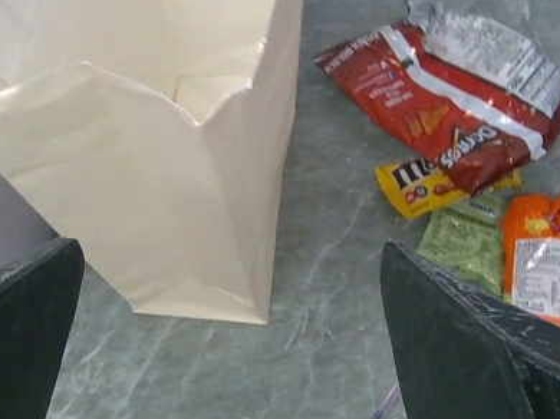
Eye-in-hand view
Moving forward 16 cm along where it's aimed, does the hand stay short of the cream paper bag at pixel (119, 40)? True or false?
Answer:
true
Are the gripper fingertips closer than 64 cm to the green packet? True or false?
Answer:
true
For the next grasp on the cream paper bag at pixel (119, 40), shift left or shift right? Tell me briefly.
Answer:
Hmm, left.
